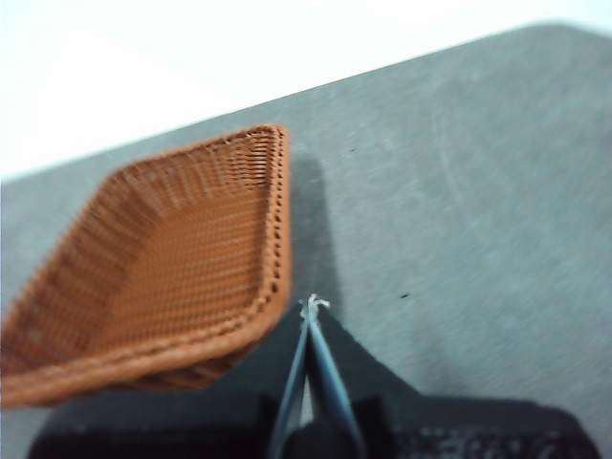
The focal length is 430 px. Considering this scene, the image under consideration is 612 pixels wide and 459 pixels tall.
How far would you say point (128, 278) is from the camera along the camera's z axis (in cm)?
37.8

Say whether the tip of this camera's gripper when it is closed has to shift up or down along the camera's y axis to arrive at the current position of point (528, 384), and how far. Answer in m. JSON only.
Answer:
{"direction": "down", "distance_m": 0.053}

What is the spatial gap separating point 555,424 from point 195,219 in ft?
1.336

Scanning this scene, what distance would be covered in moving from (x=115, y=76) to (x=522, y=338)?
2.232 ft

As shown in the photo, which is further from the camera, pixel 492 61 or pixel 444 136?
pixel 492 61

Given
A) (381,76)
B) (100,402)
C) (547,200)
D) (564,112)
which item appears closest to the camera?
(100,402)

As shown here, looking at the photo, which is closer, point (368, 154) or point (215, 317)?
point (215, 317)

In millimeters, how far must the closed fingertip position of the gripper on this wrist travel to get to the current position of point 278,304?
99

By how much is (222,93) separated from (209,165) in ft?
0.994

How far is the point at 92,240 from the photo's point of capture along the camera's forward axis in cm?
36.8

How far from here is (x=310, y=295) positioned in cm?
31.0

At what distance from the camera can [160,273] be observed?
372 mm

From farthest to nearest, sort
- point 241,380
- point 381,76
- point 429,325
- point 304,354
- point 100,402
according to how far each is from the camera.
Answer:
1. point 381,76
2. point 429,325
3. point 304,354
4. point 241,380
5. point 100,402

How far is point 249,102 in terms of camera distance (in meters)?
0.724

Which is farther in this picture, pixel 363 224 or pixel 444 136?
pixel 444 136

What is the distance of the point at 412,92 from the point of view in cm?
58.9

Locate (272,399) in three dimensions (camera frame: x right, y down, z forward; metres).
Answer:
(-0.007, 0.028, 0.070)

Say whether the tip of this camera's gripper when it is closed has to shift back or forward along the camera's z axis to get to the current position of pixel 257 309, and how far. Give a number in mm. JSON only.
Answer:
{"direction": "forward", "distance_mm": 95}

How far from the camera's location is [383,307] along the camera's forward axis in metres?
0.286

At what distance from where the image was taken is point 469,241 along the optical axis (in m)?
0.318

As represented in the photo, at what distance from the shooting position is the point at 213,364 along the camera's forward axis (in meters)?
0.238

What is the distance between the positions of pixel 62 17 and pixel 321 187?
0.489 m

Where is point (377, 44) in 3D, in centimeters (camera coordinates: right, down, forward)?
(10.2, -29.4, 69.2)

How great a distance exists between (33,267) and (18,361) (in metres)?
0.235

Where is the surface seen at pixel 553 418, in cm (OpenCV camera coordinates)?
(3.1, 2.4, 5.5)

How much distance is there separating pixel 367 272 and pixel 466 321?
8.2cm

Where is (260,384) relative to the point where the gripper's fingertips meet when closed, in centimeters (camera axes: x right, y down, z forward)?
(-1.0, 0.4, -5.3)
